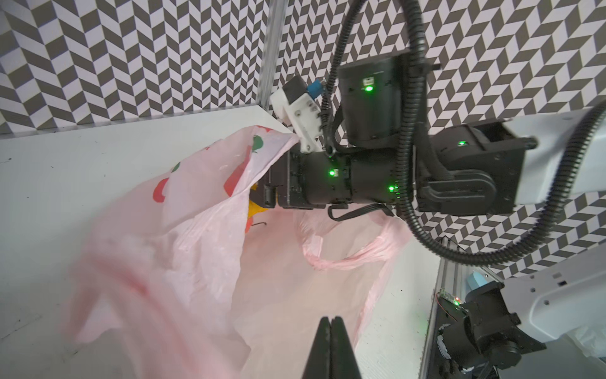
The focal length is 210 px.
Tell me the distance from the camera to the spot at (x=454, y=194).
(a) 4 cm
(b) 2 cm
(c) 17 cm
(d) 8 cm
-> (c)
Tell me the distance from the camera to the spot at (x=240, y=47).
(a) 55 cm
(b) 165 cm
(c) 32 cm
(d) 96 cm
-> (a)
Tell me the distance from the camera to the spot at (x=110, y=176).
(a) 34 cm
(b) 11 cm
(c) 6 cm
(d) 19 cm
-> (a)
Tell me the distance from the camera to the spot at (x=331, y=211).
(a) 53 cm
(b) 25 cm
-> (b)
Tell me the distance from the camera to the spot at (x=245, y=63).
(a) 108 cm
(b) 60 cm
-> (b)
